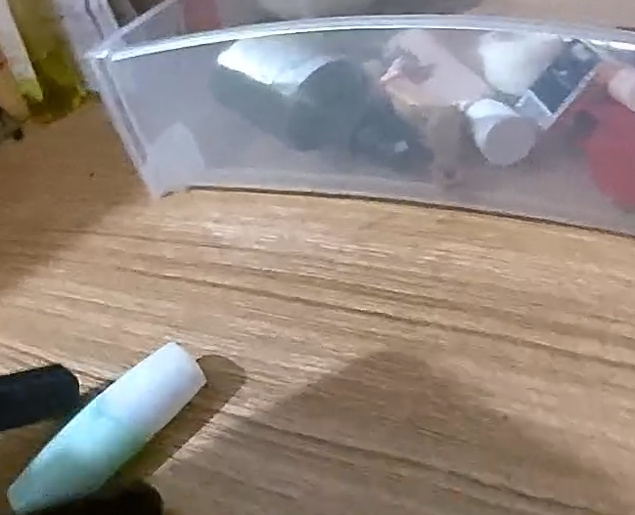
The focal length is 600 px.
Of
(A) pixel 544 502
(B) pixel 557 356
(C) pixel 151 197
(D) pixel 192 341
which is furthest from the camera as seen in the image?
(C) pixel 151 197

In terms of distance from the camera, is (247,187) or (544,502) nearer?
(544,502)

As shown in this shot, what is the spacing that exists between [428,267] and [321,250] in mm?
41

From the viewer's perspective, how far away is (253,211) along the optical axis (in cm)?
24.9

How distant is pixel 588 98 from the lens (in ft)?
0.519

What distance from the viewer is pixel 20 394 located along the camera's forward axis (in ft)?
0.565

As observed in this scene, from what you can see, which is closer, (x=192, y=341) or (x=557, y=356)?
(x=557, y=356)

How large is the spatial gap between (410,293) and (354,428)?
2.03 inches

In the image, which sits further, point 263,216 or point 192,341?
point 263,216

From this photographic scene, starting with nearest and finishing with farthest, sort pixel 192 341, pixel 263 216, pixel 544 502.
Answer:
pixel 544 502 < pixel 192 341 < pixel 263 216

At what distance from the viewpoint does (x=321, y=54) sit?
0.191 metres

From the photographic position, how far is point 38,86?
406mm

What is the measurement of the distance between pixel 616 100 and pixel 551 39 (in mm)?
26

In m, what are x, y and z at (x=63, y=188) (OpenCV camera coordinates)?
(-0.146, -0.045, 0.326)

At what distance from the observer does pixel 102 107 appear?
41.0cm

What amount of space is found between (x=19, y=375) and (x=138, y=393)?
4.5cm

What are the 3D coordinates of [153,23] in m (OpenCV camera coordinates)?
(-0.076, -0.107, 0.253)

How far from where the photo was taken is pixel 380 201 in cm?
23.1

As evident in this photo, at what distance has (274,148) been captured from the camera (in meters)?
0.233

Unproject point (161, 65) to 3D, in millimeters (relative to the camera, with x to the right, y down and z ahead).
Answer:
(-61, -75, 221)

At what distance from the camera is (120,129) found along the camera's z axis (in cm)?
25.5

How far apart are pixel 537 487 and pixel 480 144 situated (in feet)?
0.360

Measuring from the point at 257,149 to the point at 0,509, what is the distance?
0.161 metres
